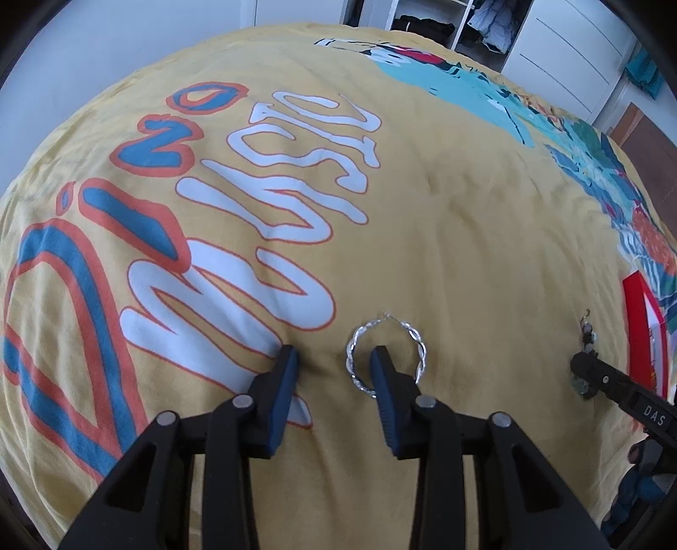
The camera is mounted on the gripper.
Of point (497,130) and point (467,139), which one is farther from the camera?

point (497,130)

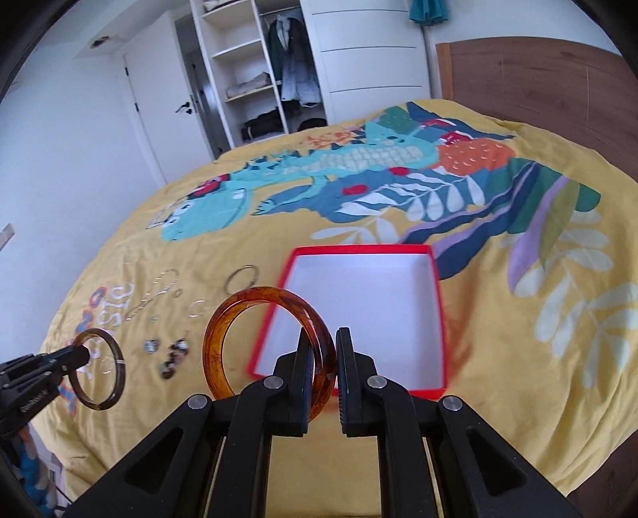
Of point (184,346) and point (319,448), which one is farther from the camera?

point (184,346)

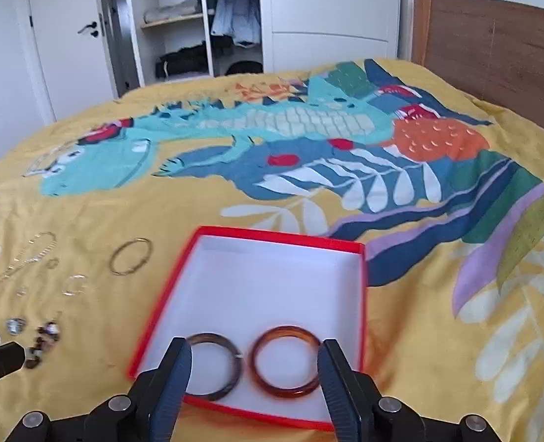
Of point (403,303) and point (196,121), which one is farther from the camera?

point (196,121)

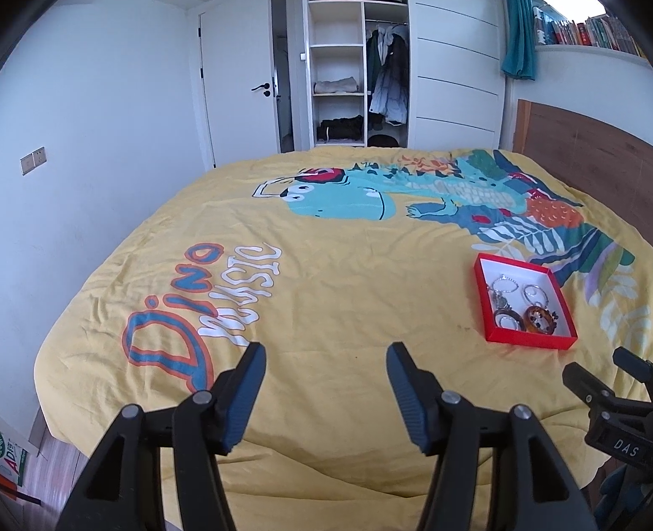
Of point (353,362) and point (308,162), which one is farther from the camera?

point (308,162)

